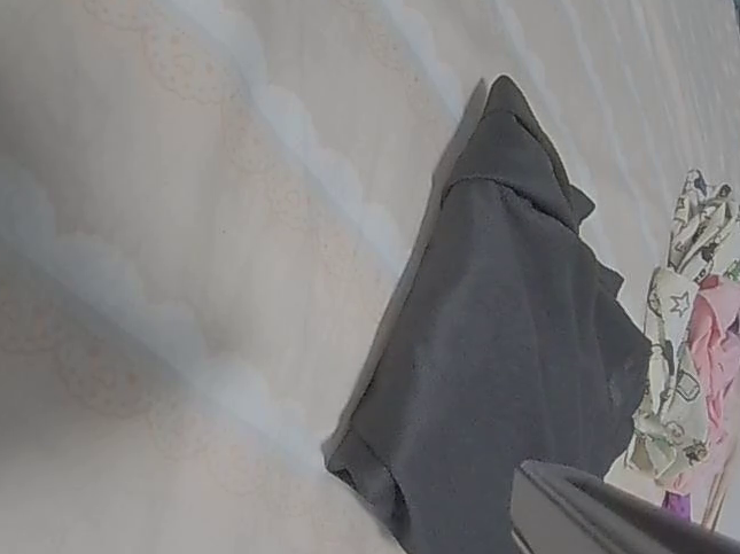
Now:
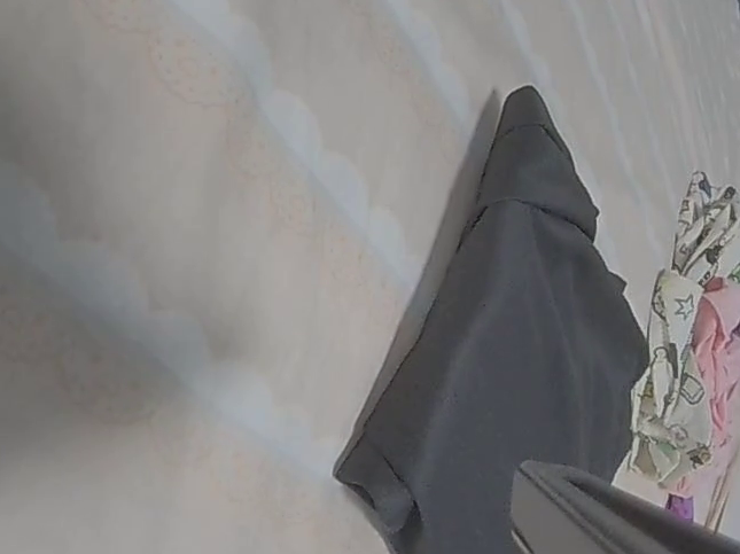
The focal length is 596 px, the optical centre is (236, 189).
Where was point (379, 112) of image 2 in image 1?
[373, 109]
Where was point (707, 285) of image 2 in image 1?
[702, 282]
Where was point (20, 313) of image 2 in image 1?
[17, 307]
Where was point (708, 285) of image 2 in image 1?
[703, 282]
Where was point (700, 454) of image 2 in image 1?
[696, 451]
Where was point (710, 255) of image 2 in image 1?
[706, 252]
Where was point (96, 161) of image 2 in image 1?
[93, 156]
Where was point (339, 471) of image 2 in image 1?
[328, 460]
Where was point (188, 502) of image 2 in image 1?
[185, 495]
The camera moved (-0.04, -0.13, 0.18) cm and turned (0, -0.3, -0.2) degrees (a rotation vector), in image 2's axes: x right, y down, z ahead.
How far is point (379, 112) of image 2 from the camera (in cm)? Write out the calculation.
Same point in image 1: (373, 109)
Lens distortion: small
Without the rotation = (373, 109) rotated by (0, 0.3, 0.2) degrees = (377, 109)
Disparity in y = 109 - 112 = -3 px, too small to triangulate
Depth ≈ 21.0 cm
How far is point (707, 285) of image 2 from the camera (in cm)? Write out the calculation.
Same point in image 1: (702, 282)
Lens distortion: too large to triangulate
Depth ≈ 50.3 cm
